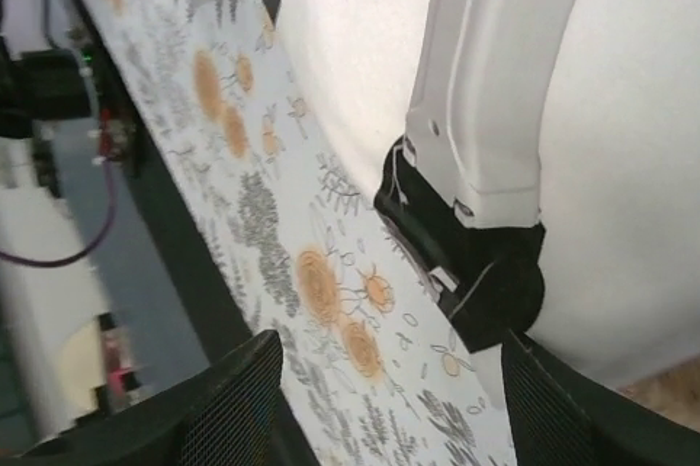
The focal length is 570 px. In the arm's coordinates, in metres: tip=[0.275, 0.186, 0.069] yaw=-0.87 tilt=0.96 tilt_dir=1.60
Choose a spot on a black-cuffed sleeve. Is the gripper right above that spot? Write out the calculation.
Black-cuffed sleeve: pixel (482, 248)
Spot straight below the gripper: (510, 294)
Error right in the picture ≈ 0.013 m (measured parallel to the ground, though from here the point appears left of the landing spot)
Error up in the picture ≈ 0.025 m
Picture right, in the arm's axes = (cos(yaw), sin(yaw)) = (cos(-0.87), sin(-0.87)) = (0.645, -0.764)
Picture up, in the arm's axes = (-sin(yaw), cos(yaw)) = (0.764, 0.645)
Move = error right · picture right + error up · picture up = 0.013 · (0.645, -0.764) + 0.025 · (0.764, 0.645) = (0.027, 0.006) m
New position = tip + move = (0.275, 0.186) + (0.027, 0.006) = (0.302, 0.192) m
Distance to move = √(0.027² + 0.006²) = 0.028 m
Lined up (within 0.02 m)? 0.028 ≥ 0.02, so no
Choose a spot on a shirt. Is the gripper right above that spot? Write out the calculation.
Shirt: pixel (686, 134)
Spot straight below the gripper: (510, 294)
Error right in the picture ≈ 0.058 m
Error up in the picture ≈ 0.057 m
Picture right, in the arm's axes = (cos(yaw), sin(yaw)) = (cos(-0.87), sin(-0.87)) = (0.645, -0.764)
Picture up, in the arm's axes = (-sin(yaw), cos(yaw)) = (0.764, 0.645)
Move = error right · picture right + error up · picture up = 0.058 · (0.645, -0.764) + 0.057 · (0.764, 0.645) = (0.081, -0.008) m
New position = tip + move = (0.275, 0.186) + (0.081, -0.008) = (0.356, 0.178) m
Distance to move = √(0.081² + (-0.008)²) = 0.081 m
Lined up (within 0.02 m)? 0.081 ≥ 0.02, so no
